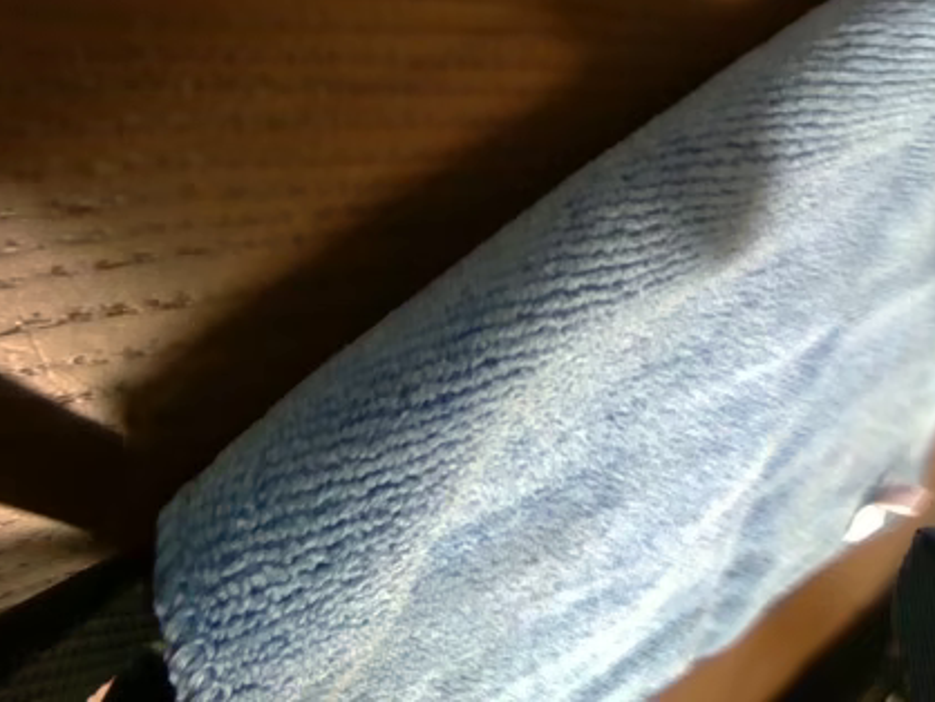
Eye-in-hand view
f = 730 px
- distance left right from fingers to the cloth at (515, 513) (meters)? Just the number. Use signs: + is right.
= -0.006
- How much farther forward along the tool axis is the cloth than the fingertips (meters)? Just the number.
= 0.025
